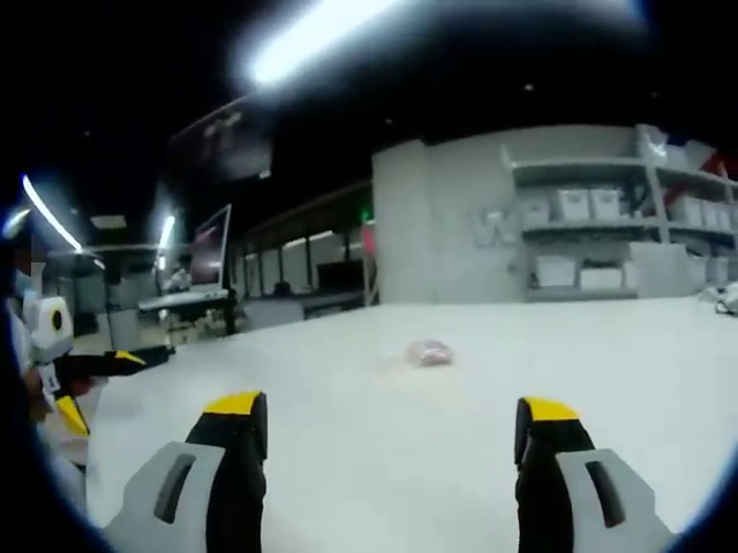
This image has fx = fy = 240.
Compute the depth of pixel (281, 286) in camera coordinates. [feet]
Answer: 8
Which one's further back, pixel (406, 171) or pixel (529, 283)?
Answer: pixel (406, 171)
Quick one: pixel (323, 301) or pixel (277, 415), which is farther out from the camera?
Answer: pixel (323, 301)
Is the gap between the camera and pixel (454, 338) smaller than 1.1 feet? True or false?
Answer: false
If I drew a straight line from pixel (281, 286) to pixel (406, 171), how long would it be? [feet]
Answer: 6
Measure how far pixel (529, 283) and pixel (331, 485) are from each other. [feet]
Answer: 8
